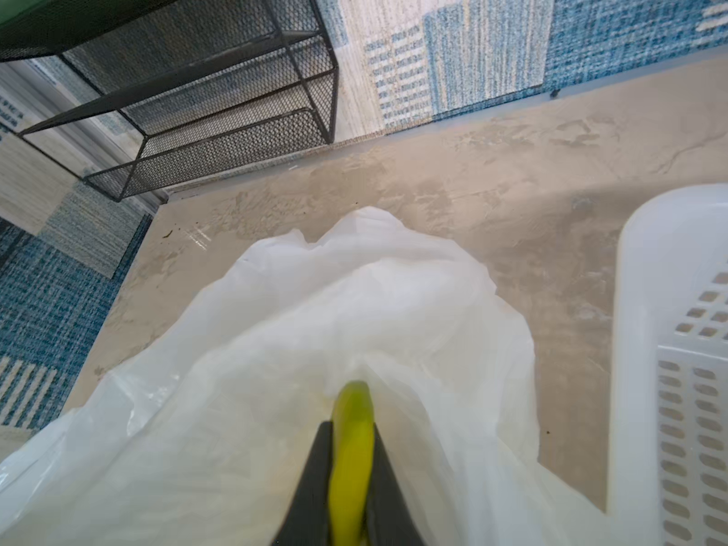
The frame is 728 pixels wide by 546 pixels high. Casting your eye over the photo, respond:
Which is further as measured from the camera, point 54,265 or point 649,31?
point 54,265

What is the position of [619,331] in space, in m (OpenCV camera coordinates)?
(0.112, 0.024, 0.142)

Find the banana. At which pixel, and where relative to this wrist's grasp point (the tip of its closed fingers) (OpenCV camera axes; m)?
(352, 449), offset (0.002, -0.013, -0.026)

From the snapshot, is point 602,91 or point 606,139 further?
point 602,91

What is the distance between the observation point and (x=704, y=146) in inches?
11.12

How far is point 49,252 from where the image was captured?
41.0cm

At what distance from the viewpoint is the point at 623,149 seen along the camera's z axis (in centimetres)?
30.5

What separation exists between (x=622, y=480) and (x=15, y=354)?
23.36 inches

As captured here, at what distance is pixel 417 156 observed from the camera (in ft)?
1.262

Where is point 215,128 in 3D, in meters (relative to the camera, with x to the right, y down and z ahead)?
(-0.221, -0.201, 0.441)

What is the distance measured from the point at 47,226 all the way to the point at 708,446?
0.704 metres

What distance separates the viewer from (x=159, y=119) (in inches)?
17.21

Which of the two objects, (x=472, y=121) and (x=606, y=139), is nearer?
(x=606, y=139)

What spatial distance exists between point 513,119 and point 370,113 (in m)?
0.181

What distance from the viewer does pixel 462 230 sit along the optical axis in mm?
315

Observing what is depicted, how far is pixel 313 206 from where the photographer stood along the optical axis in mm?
401

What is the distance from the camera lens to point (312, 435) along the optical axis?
0.144 m

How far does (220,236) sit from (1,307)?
271 millimetres
